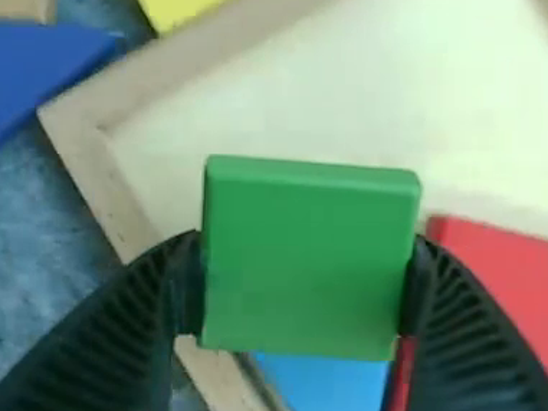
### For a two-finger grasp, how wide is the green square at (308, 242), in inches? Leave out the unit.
1.4

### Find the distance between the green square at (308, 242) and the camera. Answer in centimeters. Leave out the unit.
11.0

